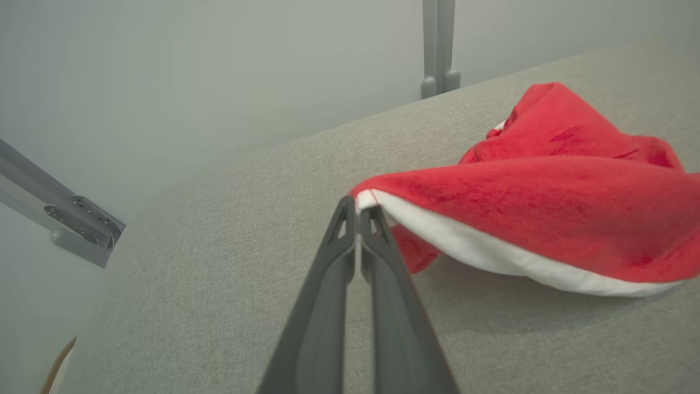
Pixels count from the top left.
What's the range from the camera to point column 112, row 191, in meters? Estimated at 0.705 meters.
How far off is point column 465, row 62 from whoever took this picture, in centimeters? I'd estimate 67.0 centimeters.
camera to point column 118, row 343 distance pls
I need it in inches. 9.8 inches from the camera.
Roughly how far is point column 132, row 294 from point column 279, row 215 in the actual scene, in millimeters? They're about 185 millimeters apart.
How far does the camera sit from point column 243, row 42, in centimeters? Roughly 53.5 centimeters.
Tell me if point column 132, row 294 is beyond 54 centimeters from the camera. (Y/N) N
